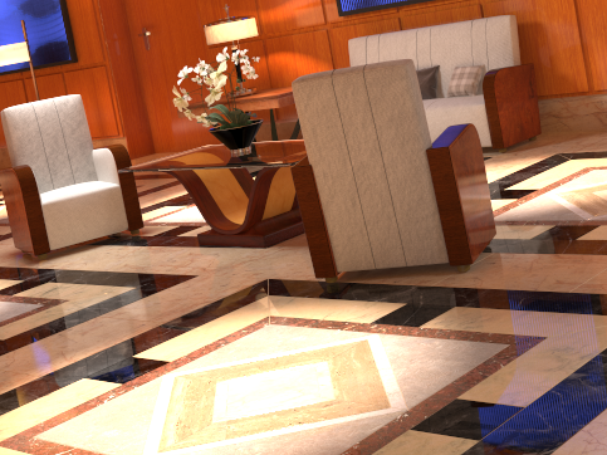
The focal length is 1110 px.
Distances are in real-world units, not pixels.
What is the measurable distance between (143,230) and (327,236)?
2.69m

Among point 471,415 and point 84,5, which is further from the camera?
point 84,5

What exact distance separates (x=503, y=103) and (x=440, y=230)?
3.16 m

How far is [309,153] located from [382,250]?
535 mm

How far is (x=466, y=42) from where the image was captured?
326 inches

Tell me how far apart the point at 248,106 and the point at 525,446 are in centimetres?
642

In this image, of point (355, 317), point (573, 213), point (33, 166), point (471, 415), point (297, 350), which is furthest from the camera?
point (33, 166)

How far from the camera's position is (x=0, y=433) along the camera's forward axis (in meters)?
3.96

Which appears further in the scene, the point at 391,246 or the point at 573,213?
the point at 573,213

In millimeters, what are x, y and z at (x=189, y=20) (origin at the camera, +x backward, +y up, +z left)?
(-11228, 2107, 1171)

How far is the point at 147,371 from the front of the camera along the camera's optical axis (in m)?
4.34

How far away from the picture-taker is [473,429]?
323 centimetres

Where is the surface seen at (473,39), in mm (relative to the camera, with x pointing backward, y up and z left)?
(-8224, 1400, -1269)

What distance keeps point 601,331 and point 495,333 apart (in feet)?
1.22

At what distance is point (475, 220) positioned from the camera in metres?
4.94

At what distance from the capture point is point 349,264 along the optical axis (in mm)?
5044

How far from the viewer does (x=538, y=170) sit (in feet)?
22.8

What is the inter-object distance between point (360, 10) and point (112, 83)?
3.63 meters

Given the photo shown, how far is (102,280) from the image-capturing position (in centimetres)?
612

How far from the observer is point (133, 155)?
12.0 metres

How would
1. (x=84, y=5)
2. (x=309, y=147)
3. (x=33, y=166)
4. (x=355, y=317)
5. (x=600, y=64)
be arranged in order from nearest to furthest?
1. (x=355, y=317)
2. (x=309, y=147)
3. (x=33, y=166)
4. (x=600, y=64)
5. (x=84, y=5)

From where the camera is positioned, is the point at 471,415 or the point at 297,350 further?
the point at 297,350

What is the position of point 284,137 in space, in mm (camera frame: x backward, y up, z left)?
(-10301, 833, 175)
